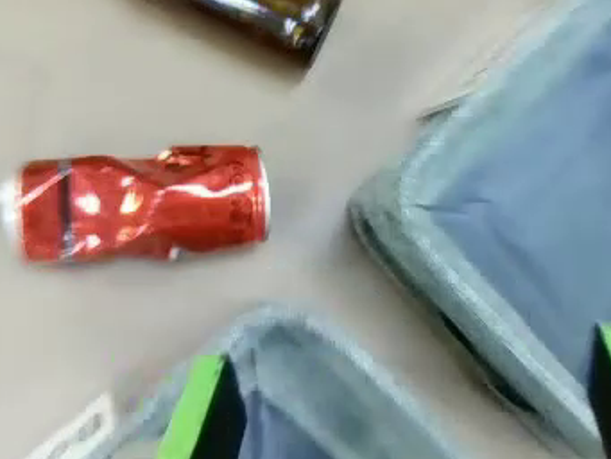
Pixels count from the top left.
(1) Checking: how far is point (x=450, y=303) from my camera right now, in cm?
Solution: about 29.1 cm
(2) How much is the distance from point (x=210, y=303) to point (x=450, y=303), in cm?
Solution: about 12.8 cm
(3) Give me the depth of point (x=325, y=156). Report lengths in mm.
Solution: about 362 mm
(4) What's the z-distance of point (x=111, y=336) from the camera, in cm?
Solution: about 33.0 cm
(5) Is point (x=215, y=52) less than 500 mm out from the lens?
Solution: yes
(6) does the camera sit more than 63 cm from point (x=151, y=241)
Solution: no
